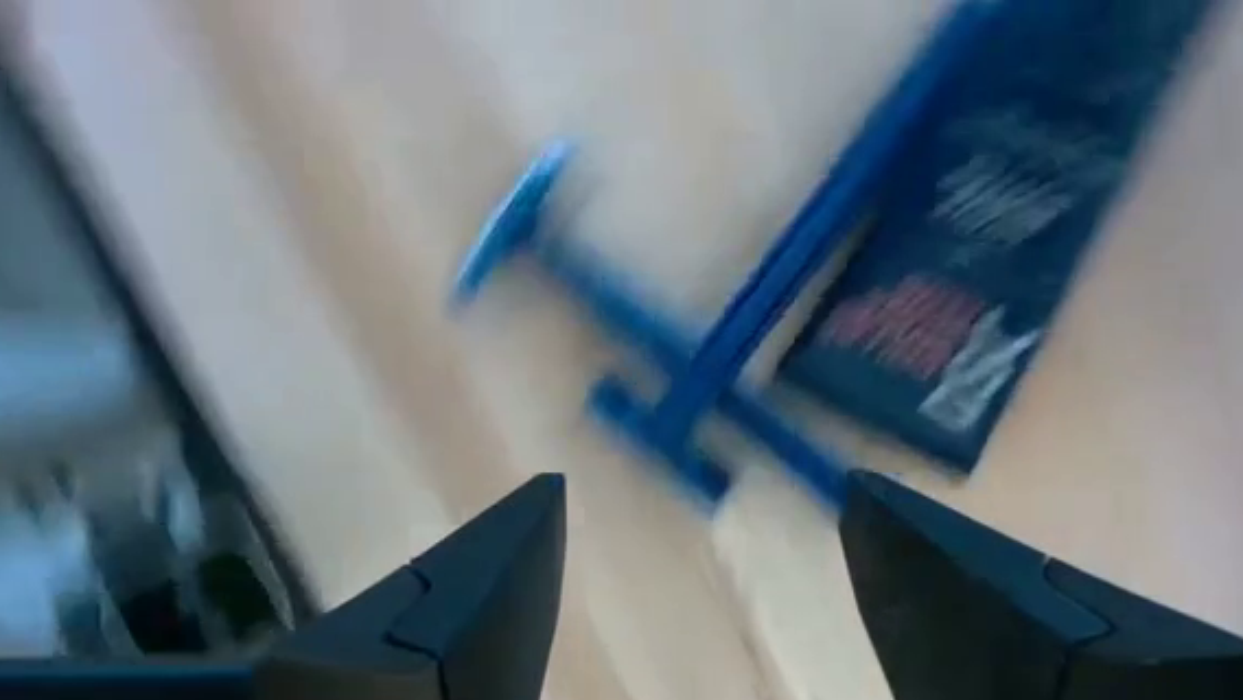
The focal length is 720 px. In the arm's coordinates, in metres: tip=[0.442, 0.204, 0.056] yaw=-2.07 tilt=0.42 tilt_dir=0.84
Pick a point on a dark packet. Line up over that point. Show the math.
Dark packet: at (913, 348)
Spot straight below the gripper: (805, 413)
Offset right in the image: about 0.023 m
Offset up in the image: about 0.018 m
Image right, in the arm's axes = (cos(yaw), sin(yaw)) = (cos(-2.07), sin(-2.07)) = (-0.479, -0.878)
Image up, in the arm's axes = (-sin(yaw), cos(yaw)) = (0.878, -0.479)
Move = offset right * image right + offset up * image up = 0.023 * (-0.479, -0.878) + 0.018 * (0.878, -0.479) = (0.005, -0.029) m
Target = tip + move = (0.442, 0.204) + (0.005, -0.029) = (0.447, 0.175) m
Length of the move = sqrt(0.005^2 + (-0.029)^2) = 0.029 m
Lined up to begin with (within 0.02 m)? 0.029 >= 0.02, so no
